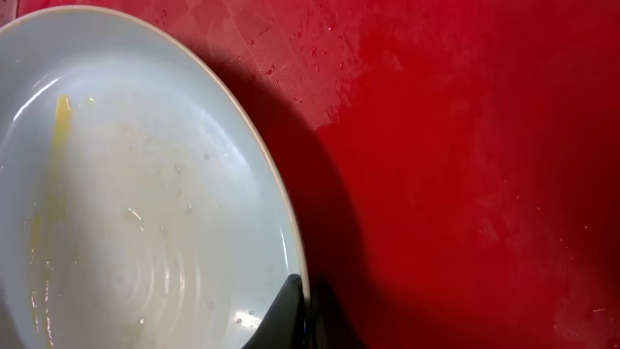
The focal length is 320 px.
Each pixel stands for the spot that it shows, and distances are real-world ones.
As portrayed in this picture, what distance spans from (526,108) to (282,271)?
0.273 ft

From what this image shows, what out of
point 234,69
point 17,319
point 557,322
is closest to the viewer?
point 557,322

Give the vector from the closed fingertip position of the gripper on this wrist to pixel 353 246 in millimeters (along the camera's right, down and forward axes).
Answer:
(14, -12, 1)

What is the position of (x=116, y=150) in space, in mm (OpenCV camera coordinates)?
(-74, -9, 122)

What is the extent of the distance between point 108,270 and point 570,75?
0.17 meters

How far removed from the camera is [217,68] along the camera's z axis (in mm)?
108

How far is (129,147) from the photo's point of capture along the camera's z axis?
12.0 centimetres

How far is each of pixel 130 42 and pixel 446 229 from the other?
121 mm

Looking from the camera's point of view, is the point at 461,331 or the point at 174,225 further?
the point at 174,225

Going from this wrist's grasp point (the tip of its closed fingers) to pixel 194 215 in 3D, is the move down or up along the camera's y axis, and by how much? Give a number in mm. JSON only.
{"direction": "up", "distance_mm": 20}

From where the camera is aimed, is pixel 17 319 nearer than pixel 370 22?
No

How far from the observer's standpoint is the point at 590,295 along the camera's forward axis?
3.06 inches

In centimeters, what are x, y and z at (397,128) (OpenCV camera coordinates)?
(2.6, -1.3, 9.0)

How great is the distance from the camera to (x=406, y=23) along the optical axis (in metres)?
0.09

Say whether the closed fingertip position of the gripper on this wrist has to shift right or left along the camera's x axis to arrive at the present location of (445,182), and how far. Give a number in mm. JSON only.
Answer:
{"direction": "right", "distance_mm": 38}

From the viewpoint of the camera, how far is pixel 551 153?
7.9cm

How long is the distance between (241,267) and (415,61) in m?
0.09

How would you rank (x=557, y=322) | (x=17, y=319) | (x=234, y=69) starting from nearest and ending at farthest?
(x=557, y=322) → (x=234, y=69) → (x=17, y=319)

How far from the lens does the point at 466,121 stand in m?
0.09

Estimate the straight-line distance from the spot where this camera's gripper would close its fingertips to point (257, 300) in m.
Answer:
0.02

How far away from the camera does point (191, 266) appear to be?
114 mm

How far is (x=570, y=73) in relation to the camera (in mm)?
77

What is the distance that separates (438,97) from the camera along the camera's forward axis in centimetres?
8.7

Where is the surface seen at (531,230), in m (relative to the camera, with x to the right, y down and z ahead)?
(0.058, 0.015, 0.081)

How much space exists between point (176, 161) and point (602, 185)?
0.12m

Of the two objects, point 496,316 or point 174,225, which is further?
point 174,225

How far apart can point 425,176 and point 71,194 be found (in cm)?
14.2
